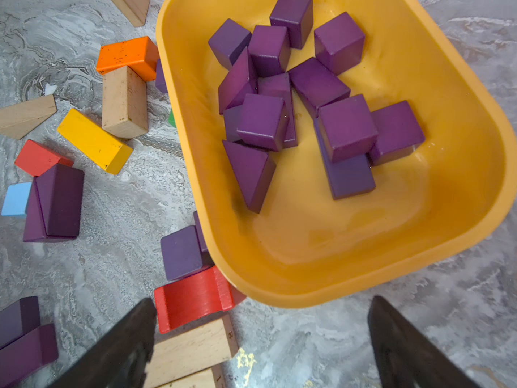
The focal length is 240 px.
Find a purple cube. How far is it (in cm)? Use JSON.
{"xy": [181, 252], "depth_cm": 17.8}
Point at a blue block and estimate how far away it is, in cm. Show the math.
Pixel: (15, 198)
Opposite edges: (13, 215), (19, 183)
Apparent size = √((19 - 13)² + (215 - 183)²) = 33 px
Physical size ≈ 2.9 cm
Depth = focal length · physical size / apparent size = 240 · 2.9 / 33 = 21.1 cm
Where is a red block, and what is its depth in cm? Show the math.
Pixel: (192, 297)
Opposite edges: (188, 276), (203, 316)
Apparent size = √((203 - 188)² + (316 - 276)²) = 43 px
Physical size ≈ 3.0 cm
Depth = focal length · physical size / apparent size = 240 · 3.0 / 43 = 16.7 cm
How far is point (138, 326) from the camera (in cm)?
8.3
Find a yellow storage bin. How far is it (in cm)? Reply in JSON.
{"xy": [474, 109], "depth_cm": 12.6}
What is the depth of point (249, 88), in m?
0.196
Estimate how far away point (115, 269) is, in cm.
22.2
